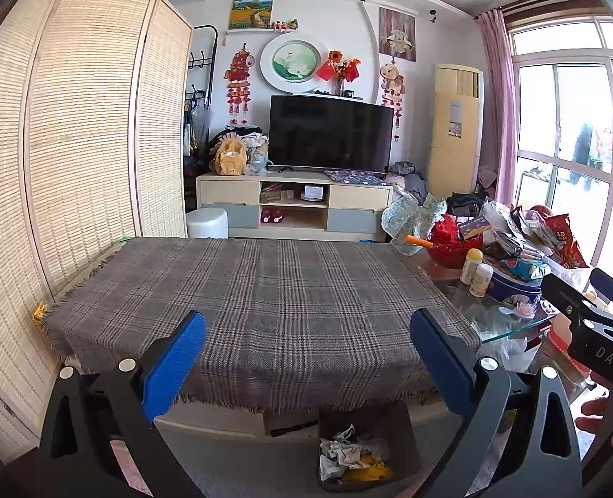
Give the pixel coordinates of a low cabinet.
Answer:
[297,207]

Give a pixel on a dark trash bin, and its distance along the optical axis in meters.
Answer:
[370, 443], 0.452 meters

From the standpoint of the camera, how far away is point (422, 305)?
53.4 centimetres

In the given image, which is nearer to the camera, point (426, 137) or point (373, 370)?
point (373, 370)

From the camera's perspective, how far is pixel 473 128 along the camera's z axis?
61.94 inches

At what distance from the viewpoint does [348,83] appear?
6.294ft

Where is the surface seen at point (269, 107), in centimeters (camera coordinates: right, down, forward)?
(-33.4, -126.3, 198.0)

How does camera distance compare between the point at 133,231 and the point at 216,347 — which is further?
the point at 133,231

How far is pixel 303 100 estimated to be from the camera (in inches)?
73.42

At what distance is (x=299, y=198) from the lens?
192.9cm

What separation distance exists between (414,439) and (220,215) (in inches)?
62.12

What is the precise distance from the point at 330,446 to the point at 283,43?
8.672 feet

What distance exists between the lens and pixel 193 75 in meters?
1.735

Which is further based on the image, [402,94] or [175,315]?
[402,94]

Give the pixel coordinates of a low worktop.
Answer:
(268,297)

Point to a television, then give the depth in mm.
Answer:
(329, 136), 1993 mm

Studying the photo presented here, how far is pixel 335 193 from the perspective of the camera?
5.831 ft

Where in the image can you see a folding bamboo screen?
(85, 142)

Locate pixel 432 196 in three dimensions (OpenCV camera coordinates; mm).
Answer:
(1099, -454, 1965)

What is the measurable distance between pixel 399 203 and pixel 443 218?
1.134 metres

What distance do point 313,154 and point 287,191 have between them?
0.441 metres

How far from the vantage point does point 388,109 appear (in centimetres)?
190.6
